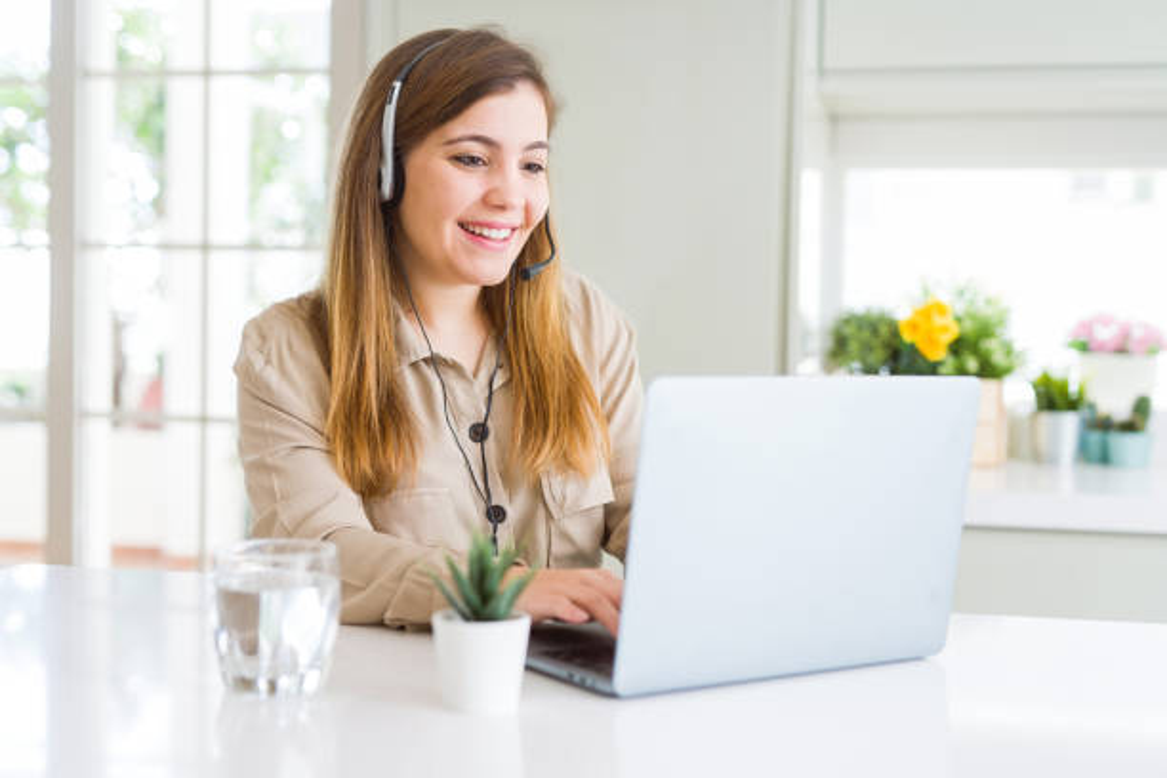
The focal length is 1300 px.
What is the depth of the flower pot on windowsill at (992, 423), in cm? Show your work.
Endpoints: (993, 379), (989, 467)
Physical size ≈ 17.9 cm
Size in the image = √((993 - 989)² + (467 - 379)²) = 88 px
Distance from the camera = focal length · physical size / size in the image = 1300 · 17.9 / 88 = 264.4 cm
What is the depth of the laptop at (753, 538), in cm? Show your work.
Endpoints: (531, 631), (948, 631)
Physical size ≈ 32.3 cm
Size in the image = 948 - 531 = 417 px
Distance from the camera = focal length · physical size / size in the image = 1300 · 32.3 / 417 = 100.7 cm
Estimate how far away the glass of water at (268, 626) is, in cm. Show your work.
Endpoints: (276, 539), (276, 695)
Physical size ≈ 11.4 cm
Size in the image = 695 - 539 = 156 px
Distance from the camera = focal length · physical size / size in the image = 1300 · 11.4 / 156 = 95.0 cm
